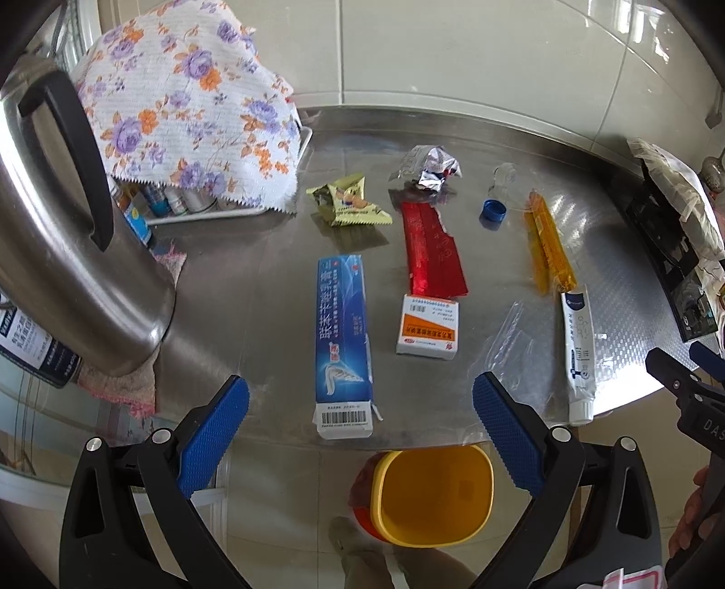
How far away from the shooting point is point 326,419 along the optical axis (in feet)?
0.606

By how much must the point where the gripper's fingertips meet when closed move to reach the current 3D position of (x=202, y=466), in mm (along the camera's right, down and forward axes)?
(-48, 17, -68)

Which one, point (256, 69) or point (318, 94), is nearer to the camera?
point (256, 69)

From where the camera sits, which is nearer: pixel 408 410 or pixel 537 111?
pixel 408 410

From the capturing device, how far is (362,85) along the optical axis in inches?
15.94

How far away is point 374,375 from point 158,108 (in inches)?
16.59

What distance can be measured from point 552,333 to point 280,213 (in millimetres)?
353

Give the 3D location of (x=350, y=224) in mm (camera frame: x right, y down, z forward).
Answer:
(-12, -87, 323)

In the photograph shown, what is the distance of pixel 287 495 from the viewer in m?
0.762

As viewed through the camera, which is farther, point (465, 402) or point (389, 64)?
point (389, 64)

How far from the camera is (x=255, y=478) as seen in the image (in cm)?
78.9

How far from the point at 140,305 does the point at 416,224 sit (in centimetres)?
31.3

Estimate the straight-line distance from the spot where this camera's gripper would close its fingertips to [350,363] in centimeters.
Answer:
7.6

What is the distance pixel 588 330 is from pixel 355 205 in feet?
0.975

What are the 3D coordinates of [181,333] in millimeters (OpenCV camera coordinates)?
(-186, 37, 245)

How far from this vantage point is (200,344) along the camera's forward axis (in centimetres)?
23.9

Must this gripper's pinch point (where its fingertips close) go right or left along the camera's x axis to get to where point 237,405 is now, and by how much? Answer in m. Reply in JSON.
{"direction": "left", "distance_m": 0.047}

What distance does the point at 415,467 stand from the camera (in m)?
0.577

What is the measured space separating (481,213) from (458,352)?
20.7cm

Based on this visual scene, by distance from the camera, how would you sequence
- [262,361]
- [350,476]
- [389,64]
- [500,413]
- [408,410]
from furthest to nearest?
[350,476], [389,64], [262,361], [408,410], [500,413]

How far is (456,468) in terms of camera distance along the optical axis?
1.755ft

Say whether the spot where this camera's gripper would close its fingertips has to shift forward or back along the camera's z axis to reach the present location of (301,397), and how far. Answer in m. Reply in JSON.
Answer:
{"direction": "forward", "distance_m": 0.086}

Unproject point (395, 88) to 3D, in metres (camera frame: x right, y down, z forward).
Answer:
(0.064, -0.386, 0.406)

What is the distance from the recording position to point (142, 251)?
0.221 metres

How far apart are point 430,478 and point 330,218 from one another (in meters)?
0.625

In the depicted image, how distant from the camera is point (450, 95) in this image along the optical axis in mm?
407

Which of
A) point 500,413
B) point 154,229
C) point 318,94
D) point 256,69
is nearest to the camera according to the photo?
point 500,413
